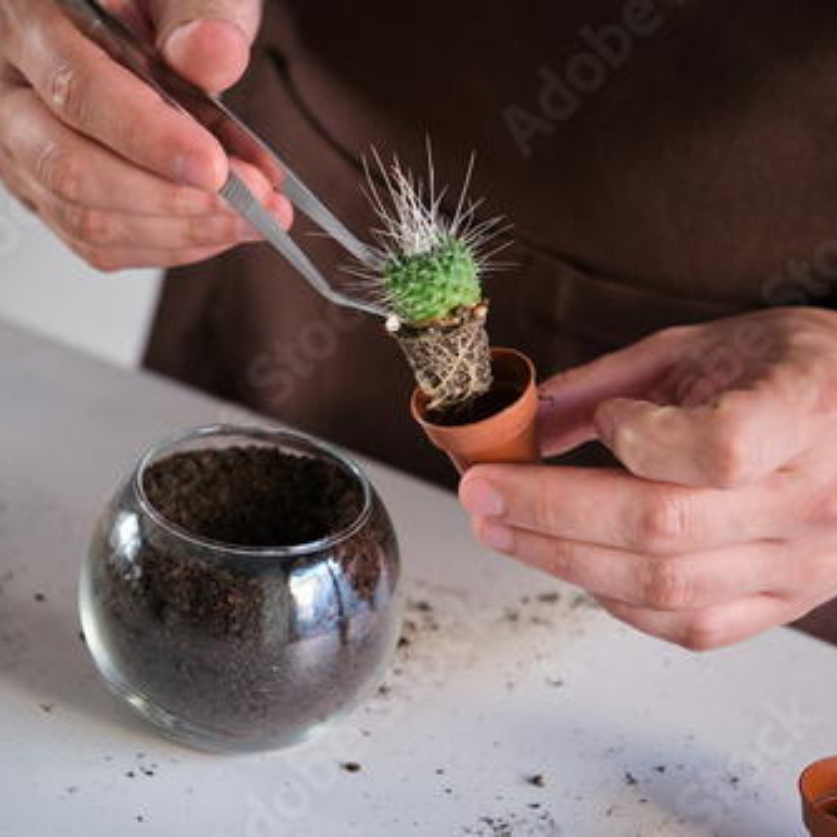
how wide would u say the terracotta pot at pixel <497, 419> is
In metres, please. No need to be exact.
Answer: Approximately 0.03 meters.
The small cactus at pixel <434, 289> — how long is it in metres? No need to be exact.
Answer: Approximately 0.06 meters.
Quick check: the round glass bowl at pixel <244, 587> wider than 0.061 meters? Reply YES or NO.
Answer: YES.
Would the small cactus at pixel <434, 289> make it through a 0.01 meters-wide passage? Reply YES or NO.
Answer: NO.
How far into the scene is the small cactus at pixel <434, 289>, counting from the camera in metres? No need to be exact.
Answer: Approximately 0.47 meters.
